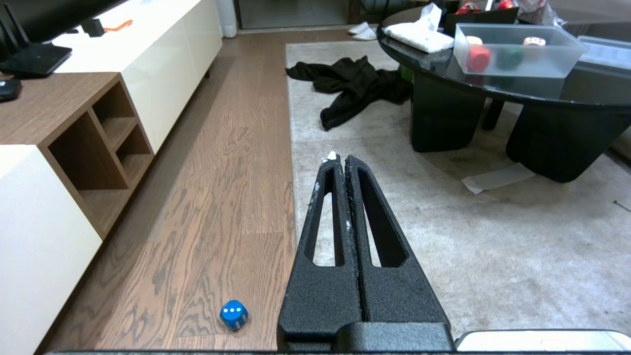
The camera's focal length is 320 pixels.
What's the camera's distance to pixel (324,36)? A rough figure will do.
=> Approx. 2373 millimeters
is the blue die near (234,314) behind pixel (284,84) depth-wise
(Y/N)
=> N
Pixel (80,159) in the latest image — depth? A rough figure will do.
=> Approx. 866 millimeters
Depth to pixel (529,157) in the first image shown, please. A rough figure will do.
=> Approx. 1149 millimeters
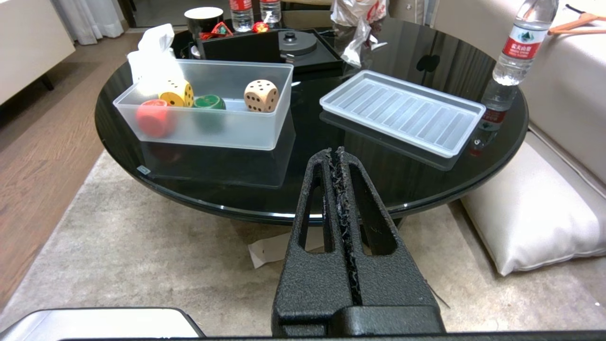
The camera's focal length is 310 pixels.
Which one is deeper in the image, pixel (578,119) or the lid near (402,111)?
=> Pixel (578,119)
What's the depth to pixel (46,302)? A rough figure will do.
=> Approx. 748 millimeters
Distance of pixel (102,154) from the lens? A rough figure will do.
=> Approx. 1159 millimeters
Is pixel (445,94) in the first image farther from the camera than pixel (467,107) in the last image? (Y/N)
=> Y
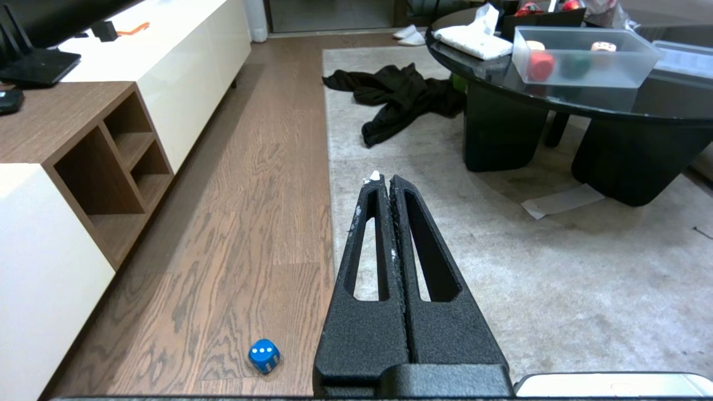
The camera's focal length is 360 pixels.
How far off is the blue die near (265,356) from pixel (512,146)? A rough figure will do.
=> Approx. 971 millimeters
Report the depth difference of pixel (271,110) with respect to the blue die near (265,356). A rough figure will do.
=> Approx. 922 millimeters
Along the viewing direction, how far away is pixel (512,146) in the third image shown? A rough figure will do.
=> Approx. 1192 millimeters
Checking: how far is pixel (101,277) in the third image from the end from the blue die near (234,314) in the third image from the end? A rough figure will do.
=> Approx. 420 millimeters
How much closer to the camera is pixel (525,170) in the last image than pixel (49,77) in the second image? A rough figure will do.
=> 388 millimeters
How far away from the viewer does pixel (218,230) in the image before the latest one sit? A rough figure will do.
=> Approx. 898 millimeters
